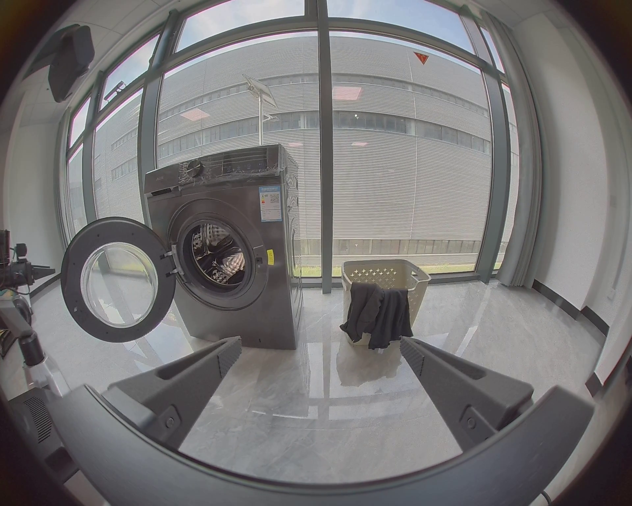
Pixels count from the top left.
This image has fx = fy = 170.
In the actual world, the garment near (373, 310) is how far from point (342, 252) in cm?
Around 69.8 cm, point to point.
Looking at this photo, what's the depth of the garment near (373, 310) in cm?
That's 59.9 cm.
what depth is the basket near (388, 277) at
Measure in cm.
89.1 cm, roughly.
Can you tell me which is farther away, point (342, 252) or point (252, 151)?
Point (342, 252) is farther.
